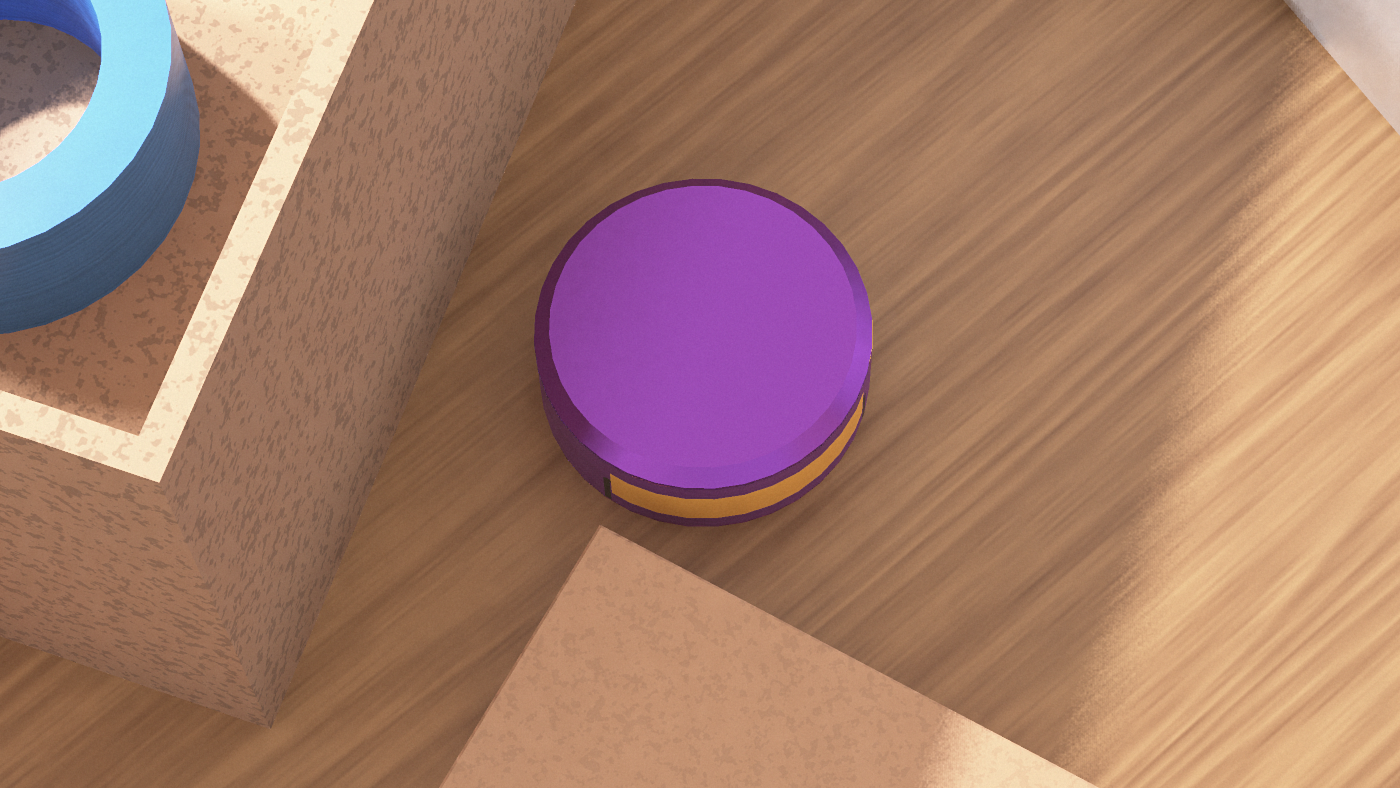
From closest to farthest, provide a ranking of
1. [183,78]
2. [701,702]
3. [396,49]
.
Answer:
[396,49] < [701,702] < [183,78]

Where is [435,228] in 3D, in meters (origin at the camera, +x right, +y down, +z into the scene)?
(-0.066, -0.041, 0.849)

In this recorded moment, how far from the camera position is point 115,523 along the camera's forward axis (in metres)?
0.726

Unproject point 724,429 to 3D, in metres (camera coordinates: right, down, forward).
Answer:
(0.006, 0.009, 0.836)

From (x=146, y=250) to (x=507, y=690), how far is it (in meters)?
0.162

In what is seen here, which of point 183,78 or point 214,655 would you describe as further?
point 183,78

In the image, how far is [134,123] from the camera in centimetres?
85.4

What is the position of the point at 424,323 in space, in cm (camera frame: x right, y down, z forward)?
(-7.1, -1.8, 86.9)

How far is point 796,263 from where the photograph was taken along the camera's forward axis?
33.59 inches

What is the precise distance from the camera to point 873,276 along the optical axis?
89.0 centimetres

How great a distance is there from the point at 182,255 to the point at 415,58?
0.140 m

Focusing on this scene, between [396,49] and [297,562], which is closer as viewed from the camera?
[396,49]

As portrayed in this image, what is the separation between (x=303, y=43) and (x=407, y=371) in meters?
0.106

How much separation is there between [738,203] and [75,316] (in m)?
0.177

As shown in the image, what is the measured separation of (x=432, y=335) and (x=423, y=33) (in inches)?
4.86

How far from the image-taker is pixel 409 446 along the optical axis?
0.874 meters

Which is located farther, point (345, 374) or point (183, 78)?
point (183, 78)

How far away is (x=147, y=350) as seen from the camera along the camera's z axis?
0.882 meters

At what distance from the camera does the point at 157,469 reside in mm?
689

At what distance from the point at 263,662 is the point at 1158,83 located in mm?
288

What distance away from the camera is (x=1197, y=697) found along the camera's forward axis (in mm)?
844

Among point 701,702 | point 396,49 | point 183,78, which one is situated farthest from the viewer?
point 183,78

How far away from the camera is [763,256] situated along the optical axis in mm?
854
